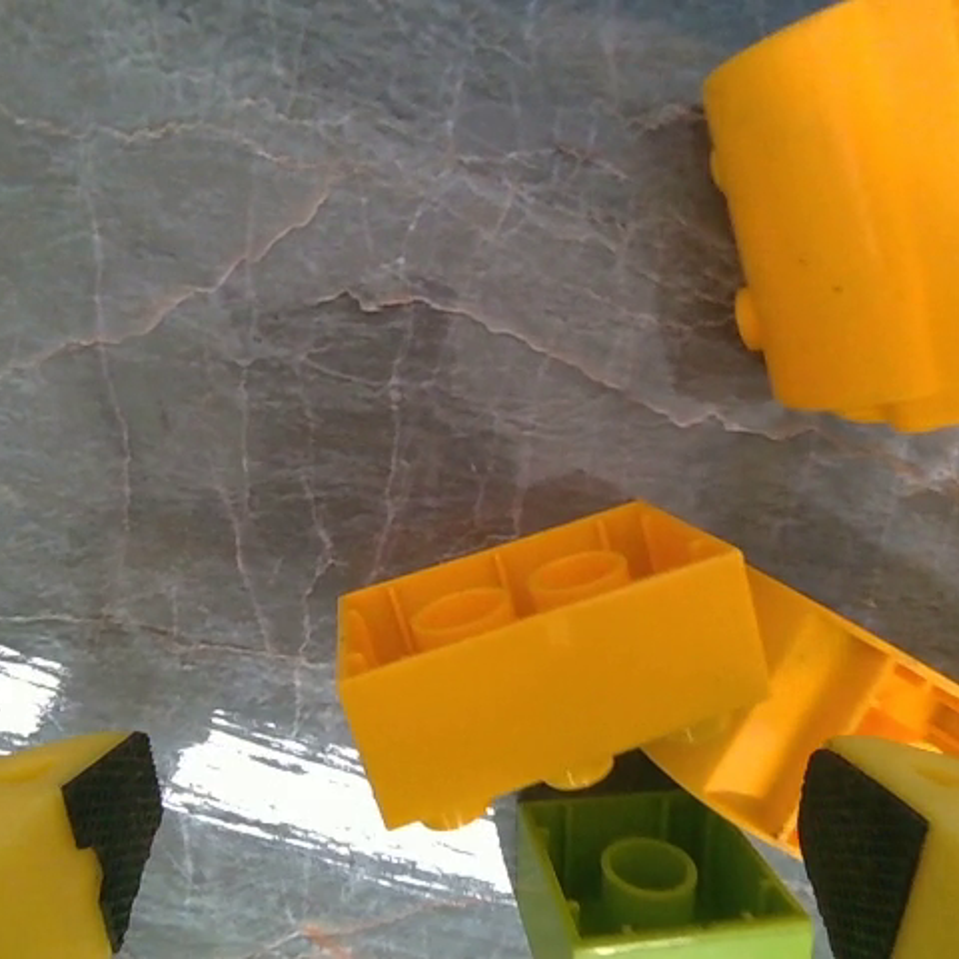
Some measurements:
Question: As seen in the frame, on which horizontal side of the fingertips is the green brick located at (650, 880)?
Answer: Right

Question: In this photo, which way must the upturned orange brick located at (550, 670) travel vertically to reach the green brick located at (650, 880): up or down?
Answer: Down

